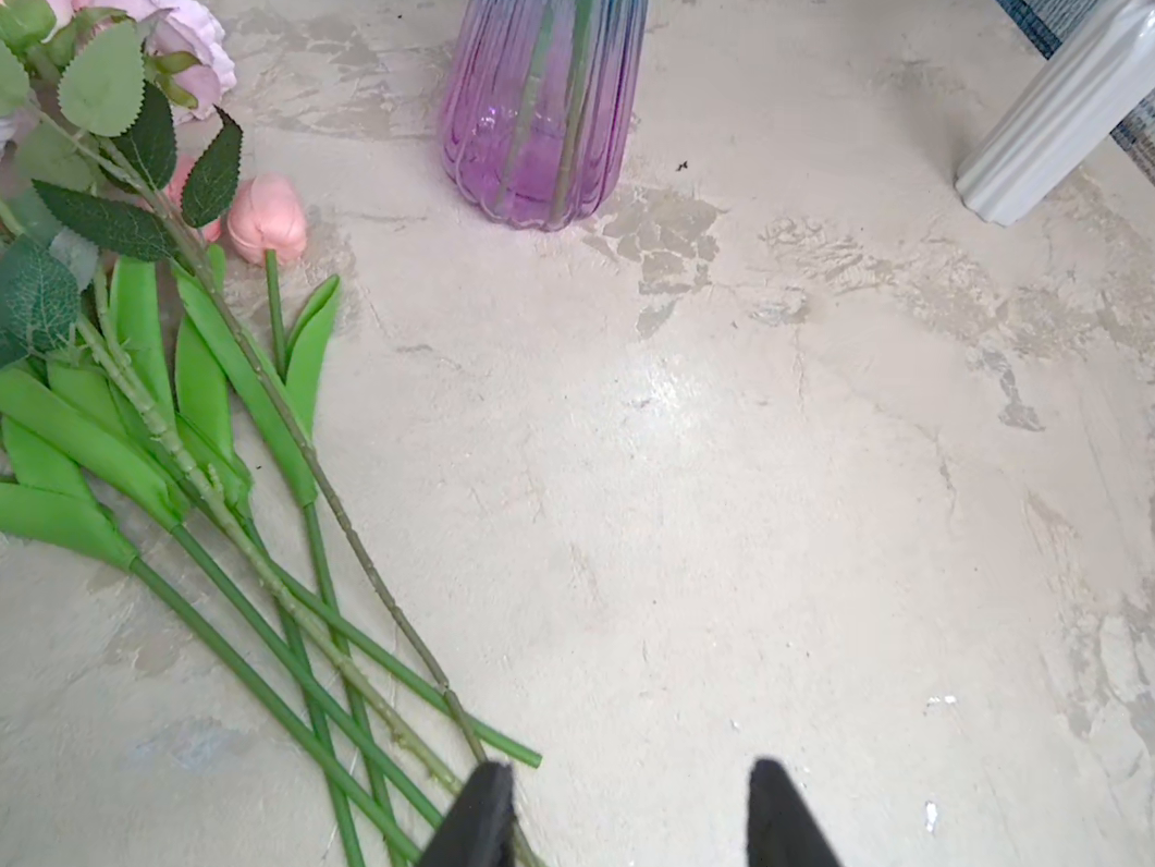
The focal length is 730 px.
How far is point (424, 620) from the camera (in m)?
0.306
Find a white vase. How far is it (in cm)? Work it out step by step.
Position in the image: (1131, 38)
Endpoints: (1055, 54), (1123, 116)
Span in the image = √((1123 − 1055)² + (116 − 54)²) = 92 px
Physical span ≈ 5.7 cm
Distance = focal length × physical span / span in the image = 730 × 5.7 / 92 = 45.2 cm
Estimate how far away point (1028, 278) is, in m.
0.536
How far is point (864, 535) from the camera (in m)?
0.388
